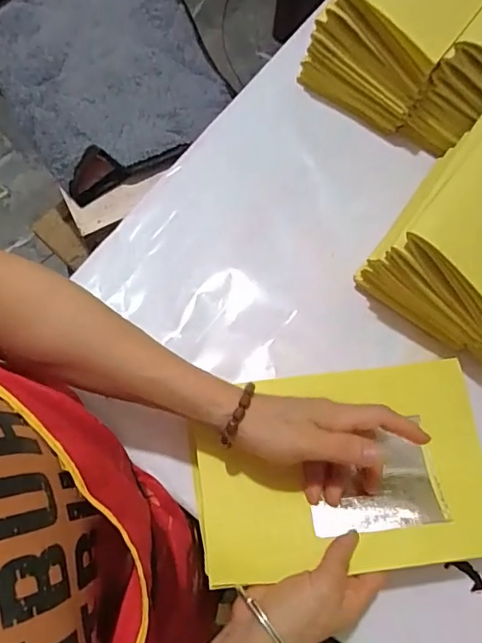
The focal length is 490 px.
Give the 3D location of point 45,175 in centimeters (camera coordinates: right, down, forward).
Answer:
(-61.5, -45.1, 160.1)

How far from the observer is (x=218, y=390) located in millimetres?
340

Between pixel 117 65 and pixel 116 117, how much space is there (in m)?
0.09

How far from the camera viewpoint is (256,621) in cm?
30.0

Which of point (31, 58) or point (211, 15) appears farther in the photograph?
point (211, 15)

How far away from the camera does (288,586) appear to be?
31.4 cm

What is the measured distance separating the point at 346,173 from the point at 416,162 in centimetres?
7.1

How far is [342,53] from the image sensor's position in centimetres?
50.8

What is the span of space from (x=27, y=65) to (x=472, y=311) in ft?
2.45

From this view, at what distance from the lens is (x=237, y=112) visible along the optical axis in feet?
1.84

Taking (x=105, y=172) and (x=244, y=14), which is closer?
(x=105, y=172)

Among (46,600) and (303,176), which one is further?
(303,176)

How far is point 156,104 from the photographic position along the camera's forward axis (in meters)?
0.78

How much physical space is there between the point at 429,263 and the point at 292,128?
0.800 ft

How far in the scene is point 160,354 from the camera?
0.35m

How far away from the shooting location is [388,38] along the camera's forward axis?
47.2 centimetres

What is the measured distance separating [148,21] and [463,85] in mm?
554

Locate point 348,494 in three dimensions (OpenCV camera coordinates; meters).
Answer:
(0.084, 0.135, 0.372)

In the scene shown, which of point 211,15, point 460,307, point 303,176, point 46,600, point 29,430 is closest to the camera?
point 46,600

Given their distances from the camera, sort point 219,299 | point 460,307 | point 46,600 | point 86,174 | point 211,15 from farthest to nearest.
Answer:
point 211,15 > point 86,174 > point 219,299 > point 460,307 > point 46,600

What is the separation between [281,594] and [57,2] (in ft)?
3.00

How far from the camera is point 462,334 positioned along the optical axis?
43.5 cm

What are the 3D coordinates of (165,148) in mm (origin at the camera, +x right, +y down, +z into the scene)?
(-112, -249, 757)
